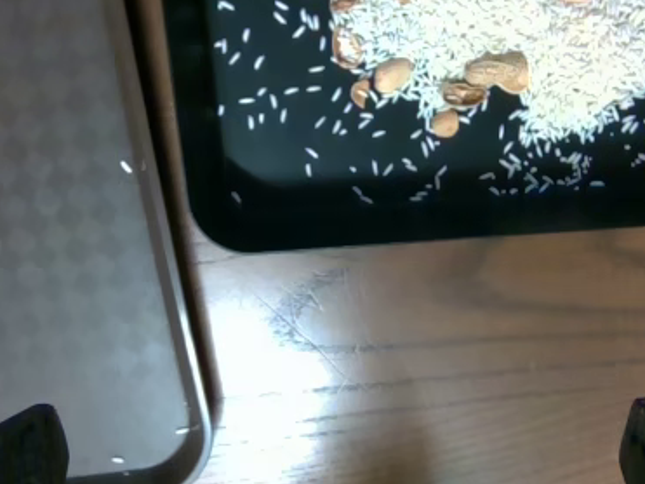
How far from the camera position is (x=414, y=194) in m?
0.278

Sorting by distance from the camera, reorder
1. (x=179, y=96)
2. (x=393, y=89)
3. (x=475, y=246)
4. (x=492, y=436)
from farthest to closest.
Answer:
(x=492, y=436), (x=475, y=246), (x=393, y=89), (x=179, y=96)

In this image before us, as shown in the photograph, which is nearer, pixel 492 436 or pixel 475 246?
pixel 475 246

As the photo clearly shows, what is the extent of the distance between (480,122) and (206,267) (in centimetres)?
15.4

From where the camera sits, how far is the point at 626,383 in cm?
30.8

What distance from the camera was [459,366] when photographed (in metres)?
0.305

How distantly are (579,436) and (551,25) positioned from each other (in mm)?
222

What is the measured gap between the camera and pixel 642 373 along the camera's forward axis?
30.6 centimetres

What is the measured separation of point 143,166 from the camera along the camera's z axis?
27.4 cm

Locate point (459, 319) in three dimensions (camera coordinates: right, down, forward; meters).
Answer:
(0.073, 0.041, 0.298)

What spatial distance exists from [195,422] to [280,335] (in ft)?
0.224

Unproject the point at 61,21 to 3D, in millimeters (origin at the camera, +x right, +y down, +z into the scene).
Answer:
(-119, -100, 258)

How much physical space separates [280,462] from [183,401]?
0.217ft

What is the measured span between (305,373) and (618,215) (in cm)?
17.6

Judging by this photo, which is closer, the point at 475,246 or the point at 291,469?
the point at 475,246

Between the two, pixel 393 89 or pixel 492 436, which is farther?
pixel 492 436

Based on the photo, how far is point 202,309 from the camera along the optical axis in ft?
0.973

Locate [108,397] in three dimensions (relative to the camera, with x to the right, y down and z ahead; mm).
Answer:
(-116, 85, 307)

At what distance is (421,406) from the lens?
1.023ft

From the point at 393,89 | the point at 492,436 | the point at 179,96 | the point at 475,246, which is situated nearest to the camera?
the point at 179,96

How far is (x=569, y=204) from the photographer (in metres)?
0.274

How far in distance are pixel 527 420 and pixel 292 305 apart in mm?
148

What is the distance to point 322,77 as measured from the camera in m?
0.263
